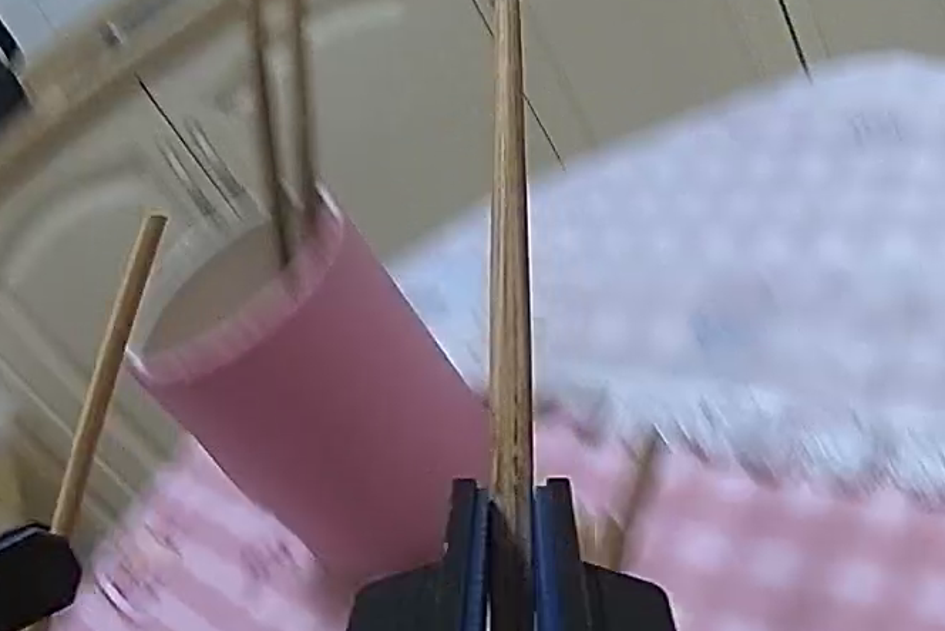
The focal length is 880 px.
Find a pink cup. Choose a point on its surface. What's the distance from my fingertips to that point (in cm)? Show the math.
Where the fingertips would meet: at (519, 528), depth ≈ 12.9 cm
Pink cup: at (309, 382), depth ≈ 23.3 cm
Forward = object depth - fingertip depth = 23.3 - 12.9 = 10.4 cm
Right of the fingertips ≈ -5.6 cm
Down from the fingertips ≈ -1.0 cm
Total distance = √(forward² + right² + down²) = √(10.4² + (-5.6)² + (-1.0)²) = 11.9 cm
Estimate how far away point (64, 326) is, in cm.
113.9
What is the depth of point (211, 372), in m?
0.222
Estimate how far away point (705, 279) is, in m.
0.313
